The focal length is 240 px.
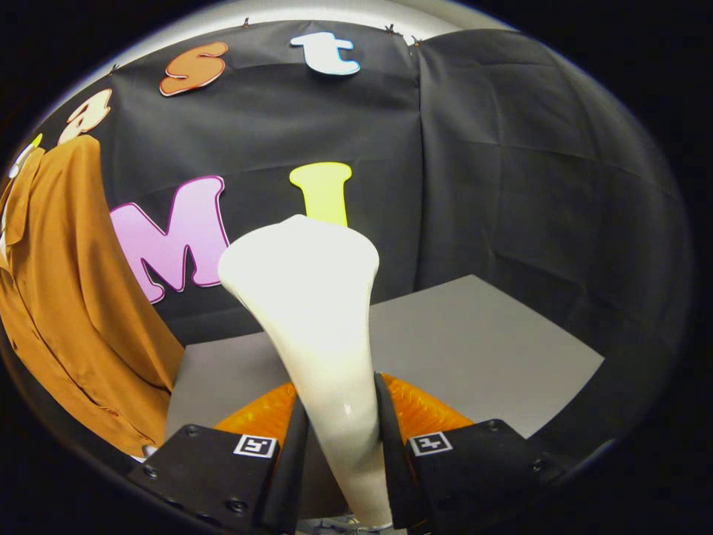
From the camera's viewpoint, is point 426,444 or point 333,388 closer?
point 426,444

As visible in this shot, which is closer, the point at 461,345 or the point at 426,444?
the point at 426,444

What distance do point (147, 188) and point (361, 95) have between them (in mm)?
679

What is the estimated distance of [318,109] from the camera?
545 millimetres

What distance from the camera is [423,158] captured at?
774 mm

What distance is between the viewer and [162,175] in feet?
1.351

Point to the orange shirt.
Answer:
(63, 297)

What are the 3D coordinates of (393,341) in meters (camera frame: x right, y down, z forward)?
(0.049, 0.110, 0.302)

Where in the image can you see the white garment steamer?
[308, 297]

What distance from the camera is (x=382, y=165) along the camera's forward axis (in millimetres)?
706

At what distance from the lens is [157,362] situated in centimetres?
19.7

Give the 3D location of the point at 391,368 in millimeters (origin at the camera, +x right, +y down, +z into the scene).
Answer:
(42, 135, 262)

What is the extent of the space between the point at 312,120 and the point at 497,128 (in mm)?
566

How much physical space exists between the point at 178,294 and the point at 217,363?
38.8 cm

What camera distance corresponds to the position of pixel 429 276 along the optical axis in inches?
37.34

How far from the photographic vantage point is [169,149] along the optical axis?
39.8 centimetres

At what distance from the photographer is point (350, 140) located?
62.5 cm

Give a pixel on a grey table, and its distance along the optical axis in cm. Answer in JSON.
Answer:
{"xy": [494, 334], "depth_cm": 29.2}

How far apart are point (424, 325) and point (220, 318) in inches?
22.38

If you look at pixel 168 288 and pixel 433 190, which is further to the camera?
pixel 433 190
